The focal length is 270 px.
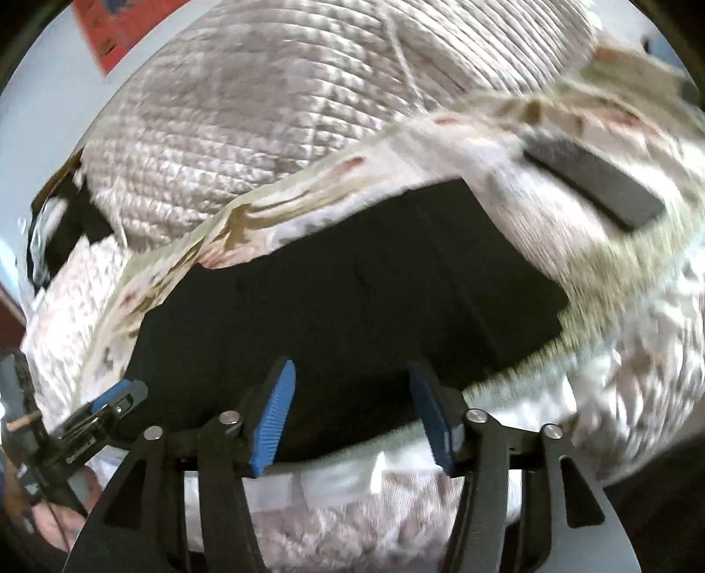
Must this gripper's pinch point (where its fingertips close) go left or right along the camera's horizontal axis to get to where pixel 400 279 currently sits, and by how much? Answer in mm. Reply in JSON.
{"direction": "right", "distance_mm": 29}

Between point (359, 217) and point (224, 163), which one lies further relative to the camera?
point (224, 163)

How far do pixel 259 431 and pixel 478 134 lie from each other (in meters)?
0.383

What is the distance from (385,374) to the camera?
134mm

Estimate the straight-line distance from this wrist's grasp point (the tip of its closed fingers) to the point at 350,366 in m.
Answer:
0.014

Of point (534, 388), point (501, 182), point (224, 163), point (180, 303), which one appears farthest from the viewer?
point (224, 163)

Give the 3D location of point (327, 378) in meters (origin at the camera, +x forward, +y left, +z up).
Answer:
(0.144, 0.013, -0.045)

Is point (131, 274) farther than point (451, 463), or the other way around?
point (131, 274)

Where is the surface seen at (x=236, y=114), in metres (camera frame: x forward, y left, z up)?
(0.427, 0.233, 0.370)

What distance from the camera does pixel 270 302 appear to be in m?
0.210

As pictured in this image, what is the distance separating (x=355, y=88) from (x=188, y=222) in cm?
46.6

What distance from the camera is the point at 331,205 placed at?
31.0 centimetres

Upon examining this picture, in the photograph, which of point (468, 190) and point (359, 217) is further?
point (359, 217)

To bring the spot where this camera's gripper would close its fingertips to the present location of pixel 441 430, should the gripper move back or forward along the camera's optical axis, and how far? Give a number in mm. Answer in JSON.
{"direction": "back", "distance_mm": 57}

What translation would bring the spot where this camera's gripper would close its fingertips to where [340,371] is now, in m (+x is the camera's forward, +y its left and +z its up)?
(0.014, 0.006, -0.005)

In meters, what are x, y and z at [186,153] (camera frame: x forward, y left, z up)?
(0.458, 0.364, 0.314)

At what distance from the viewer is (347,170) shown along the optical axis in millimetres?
363

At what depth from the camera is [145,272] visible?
1.560ft

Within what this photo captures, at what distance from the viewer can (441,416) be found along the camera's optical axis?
0.250 ft

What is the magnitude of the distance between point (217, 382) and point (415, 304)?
0.500 feet

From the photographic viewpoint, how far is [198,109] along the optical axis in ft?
1.335

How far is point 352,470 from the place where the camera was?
126mm

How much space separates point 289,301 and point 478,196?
18.6 centimetres

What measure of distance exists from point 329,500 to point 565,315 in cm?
17.1

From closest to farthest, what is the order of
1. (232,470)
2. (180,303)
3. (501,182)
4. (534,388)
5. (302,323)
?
(232,470)
(534,388)
(302,323)
(501,182)
(180,303)

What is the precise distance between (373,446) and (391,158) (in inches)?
13.51

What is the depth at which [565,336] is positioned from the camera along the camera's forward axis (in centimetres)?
11.4
